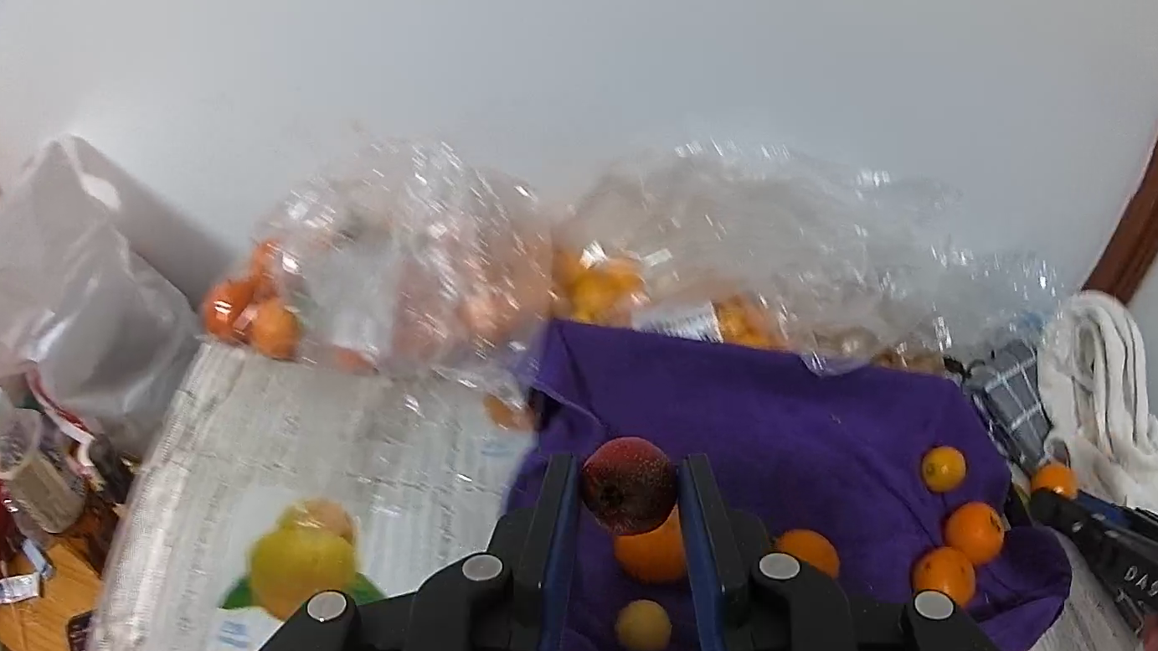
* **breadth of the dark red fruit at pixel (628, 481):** 1 inch
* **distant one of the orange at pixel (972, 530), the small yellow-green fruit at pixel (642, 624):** the orange
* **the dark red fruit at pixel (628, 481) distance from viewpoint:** 4 inches
